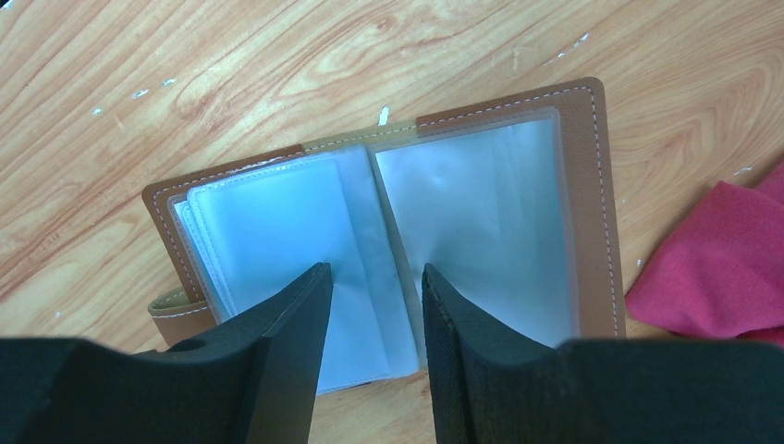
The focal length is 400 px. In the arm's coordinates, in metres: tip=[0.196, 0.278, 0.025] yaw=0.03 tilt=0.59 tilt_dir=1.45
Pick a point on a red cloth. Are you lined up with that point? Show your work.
Red cloth: at (706, 293)
Going straight down, the gripper lands at: (372, 272)
Offset right in the picture ≈ 0.125 m
Offset up in the picture ≈ -0.008 m
Picture right, in the arm's axes = (cos(yaw), sin(yaw)) = (cos(0.03), sin(0.03)) = (1.000, 0.030)
Picture up, in the arm's axes = (-sin(yaw), cos(yaw)) = (-0.030, 1.000)
Move = offset right × picture right + offset up × picture up = 0.125 × (1.000, 0.030) + (-0.008) × (-0.030, 1.000) = (0.125, -0.004) m
New position = tip + move = (0.196, 0.278) + (0.125, -0.004) = (0.321, 0.274) m
Length of the move = √(0.125² + (-0.004)²) = 0.125 m
Lined up (within 0.02 m)? 0.125 ≥ 0.02, so no
